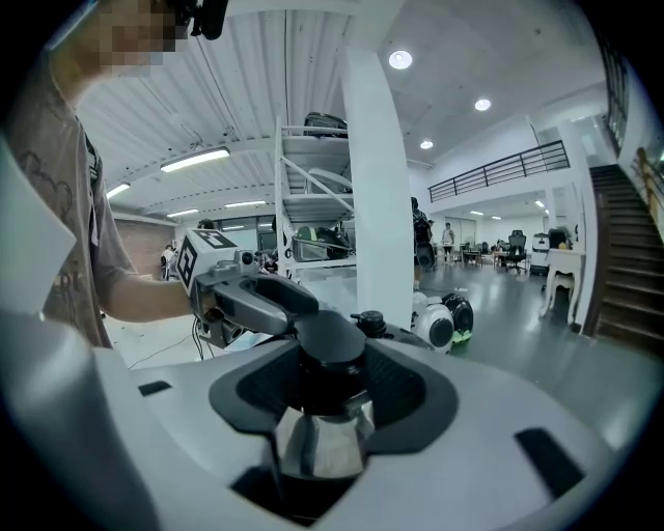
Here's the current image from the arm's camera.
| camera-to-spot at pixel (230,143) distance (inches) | 75.2 |
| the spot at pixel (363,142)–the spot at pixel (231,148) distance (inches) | 97.8 |
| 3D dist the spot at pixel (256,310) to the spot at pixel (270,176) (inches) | 165.4 |
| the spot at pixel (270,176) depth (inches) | 135.2 |
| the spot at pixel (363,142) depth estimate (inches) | 27.2 |
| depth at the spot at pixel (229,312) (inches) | 5.3 |
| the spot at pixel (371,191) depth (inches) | 28.0 |
